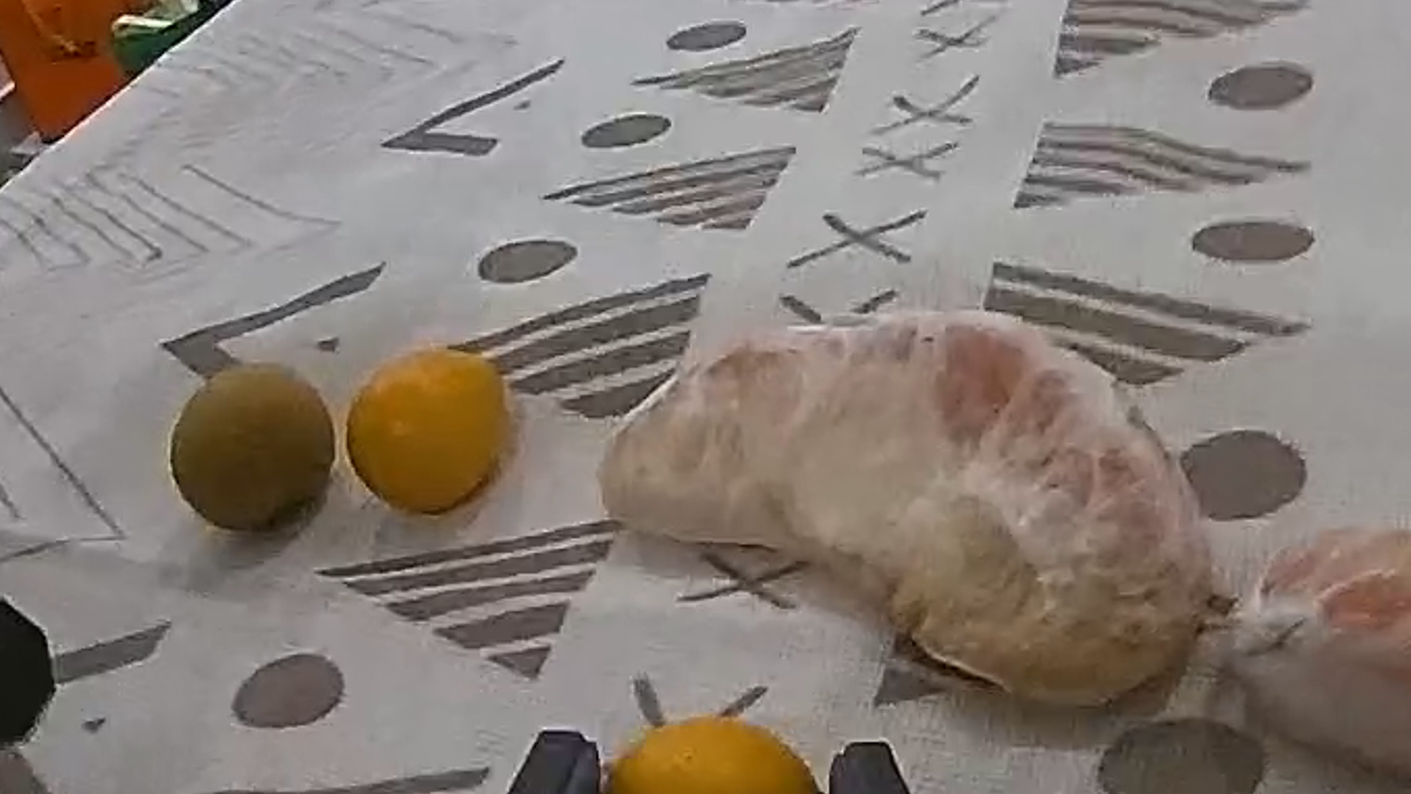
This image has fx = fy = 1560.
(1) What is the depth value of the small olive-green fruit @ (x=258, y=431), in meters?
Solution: 0.241 m
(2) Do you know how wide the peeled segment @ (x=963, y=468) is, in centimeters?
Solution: 4.1 cm
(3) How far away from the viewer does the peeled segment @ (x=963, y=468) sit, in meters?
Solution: 0.192 m
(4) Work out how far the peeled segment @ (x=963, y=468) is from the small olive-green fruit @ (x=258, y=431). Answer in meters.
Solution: 0.115 m
